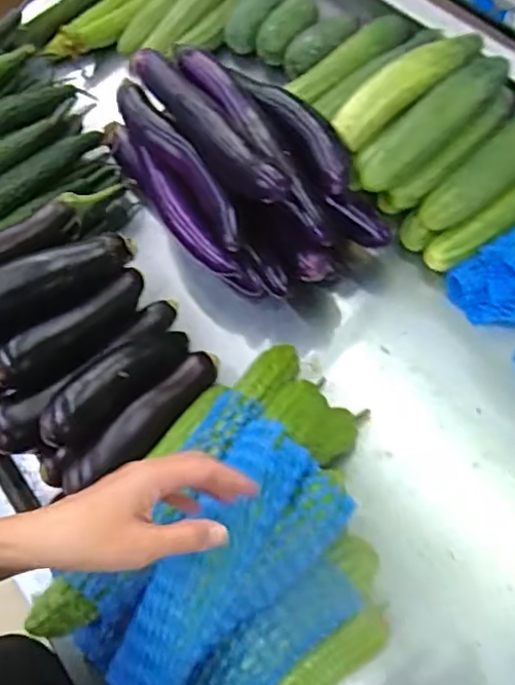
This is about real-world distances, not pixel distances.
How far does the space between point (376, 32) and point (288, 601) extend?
67.4 cm

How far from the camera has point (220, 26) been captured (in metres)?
0.962

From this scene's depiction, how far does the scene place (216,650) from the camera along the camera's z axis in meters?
0.522

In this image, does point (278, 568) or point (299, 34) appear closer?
point (278, 568)

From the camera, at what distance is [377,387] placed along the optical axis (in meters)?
0.716

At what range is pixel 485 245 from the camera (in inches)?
27.38

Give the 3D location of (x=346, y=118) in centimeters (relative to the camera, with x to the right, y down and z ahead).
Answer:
(10.4, -26.1, 72.0)

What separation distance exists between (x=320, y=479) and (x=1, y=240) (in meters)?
0.450

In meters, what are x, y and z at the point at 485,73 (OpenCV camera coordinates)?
(0.249, -0.295, 0.679)

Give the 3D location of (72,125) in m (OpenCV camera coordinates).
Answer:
(-0.264, -0.309, 0.872)

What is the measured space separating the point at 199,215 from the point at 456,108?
1.005 ft

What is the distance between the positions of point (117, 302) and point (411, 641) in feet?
1.546

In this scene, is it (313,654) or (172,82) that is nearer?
(313,654)

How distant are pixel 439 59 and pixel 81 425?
560 millimetres

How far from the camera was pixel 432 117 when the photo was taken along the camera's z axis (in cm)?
65.8

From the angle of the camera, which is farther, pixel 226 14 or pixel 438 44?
pixel 226 14

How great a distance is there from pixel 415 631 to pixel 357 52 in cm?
67.7

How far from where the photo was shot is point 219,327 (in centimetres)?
80.5

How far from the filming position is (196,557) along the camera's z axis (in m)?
0.459

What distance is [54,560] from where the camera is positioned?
0.361 meters

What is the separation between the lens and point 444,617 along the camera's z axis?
2.012 ft

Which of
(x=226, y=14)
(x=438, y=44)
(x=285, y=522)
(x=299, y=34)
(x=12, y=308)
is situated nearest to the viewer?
(x=285, y=522)

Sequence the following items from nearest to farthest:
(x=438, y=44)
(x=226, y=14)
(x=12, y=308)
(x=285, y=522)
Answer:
(x=285, y=522) → (x=12, y=308) → (x=438, y=44) → (x=226, y=14)
